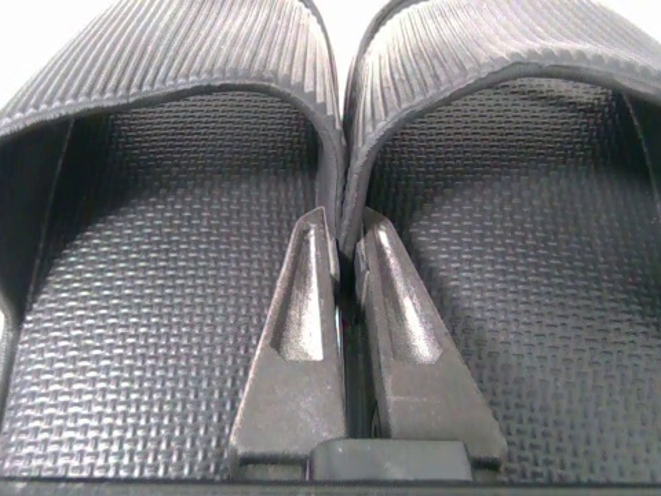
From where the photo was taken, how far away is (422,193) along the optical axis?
130 mm

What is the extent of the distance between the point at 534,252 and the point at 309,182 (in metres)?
0.07

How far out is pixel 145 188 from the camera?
0.13 meters

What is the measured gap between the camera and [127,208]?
128mm

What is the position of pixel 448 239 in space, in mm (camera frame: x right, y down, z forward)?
(32, -2, 125)

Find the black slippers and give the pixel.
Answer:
(176, 276)

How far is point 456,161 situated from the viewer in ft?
0.44

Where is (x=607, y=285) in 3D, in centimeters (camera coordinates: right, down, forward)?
(7.1, 1.0, 11.9)

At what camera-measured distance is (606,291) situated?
0.12 m

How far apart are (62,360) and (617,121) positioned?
0.17 metres

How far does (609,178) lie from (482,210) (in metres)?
0.04

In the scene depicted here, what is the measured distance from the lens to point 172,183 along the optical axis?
0.13 meters

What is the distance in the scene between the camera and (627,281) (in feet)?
0.39

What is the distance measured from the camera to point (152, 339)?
0.359 feet
